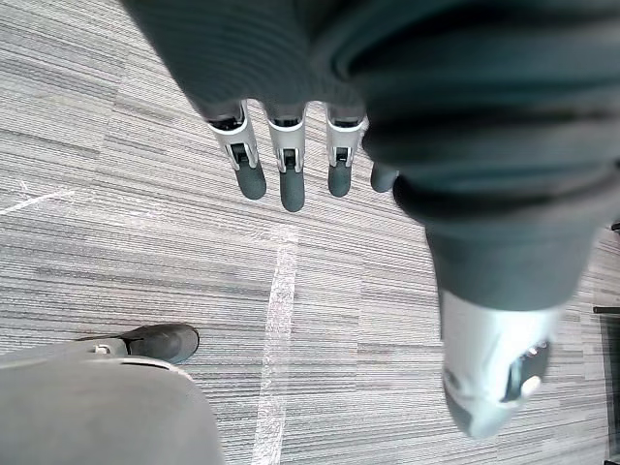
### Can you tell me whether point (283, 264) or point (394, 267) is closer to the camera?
point (283, 264)

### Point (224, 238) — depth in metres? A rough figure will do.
0.56

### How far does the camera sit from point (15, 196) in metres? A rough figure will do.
0.44

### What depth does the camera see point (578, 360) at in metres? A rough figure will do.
1.00

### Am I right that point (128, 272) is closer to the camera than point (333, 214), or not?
yep

